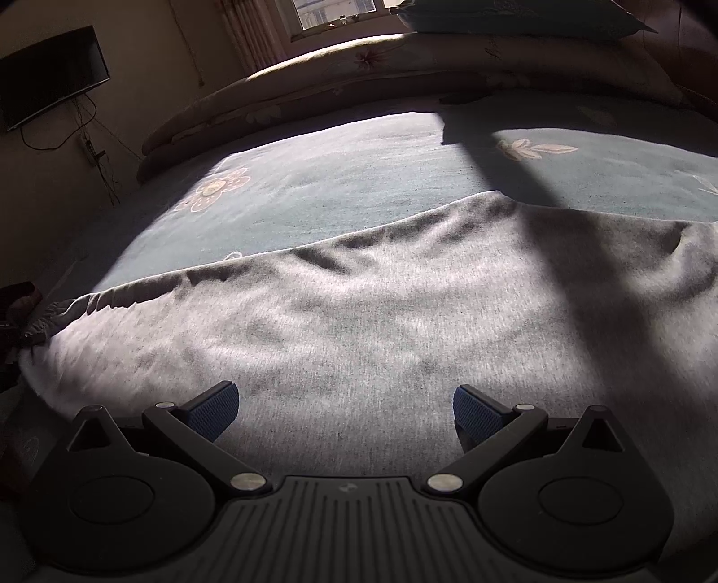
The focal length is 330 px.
* **camera depth of the spot at pixel (x=450, y=255):** 23.1 cm
* **the spot at pixel (x=246, y=92) depth (from camera):** 89.4 cm
* **distance the spot at pixel (x=450, y=255) to the spot at pixel (x=207, y=442):** 20.6 cm
* **far object the spot at pixel (x=378, y=346) vs the spot at pixel (x=556, y=155):** the spot at pixel (x=556, y=155)
* **camera depth of the spot at pixel (x=239, y=214):** 42.0 cm
* **farthest of the spot at pixel (x=207, y=442) and the spot at pixel (x=442, y=351):** the spot at pixel (x=442, y=351)
* **dist the spot at pixel (x=442, y=351) to the spot at pixel (x=378, y=346):** 3.8 cm
